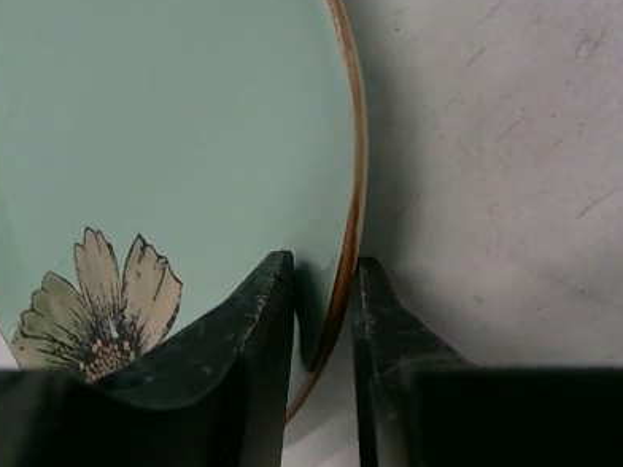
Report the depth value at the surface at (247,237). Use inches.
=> 6.5
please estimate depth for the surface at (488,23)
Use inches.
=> 4.8
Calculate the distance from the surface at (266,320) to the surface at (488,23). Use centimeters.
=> 7.4
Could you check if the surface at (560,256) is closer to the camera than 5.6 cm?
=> no
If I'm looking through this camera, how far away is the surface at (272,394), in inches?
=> 4.1
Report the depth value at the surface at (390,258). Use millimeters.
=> 148
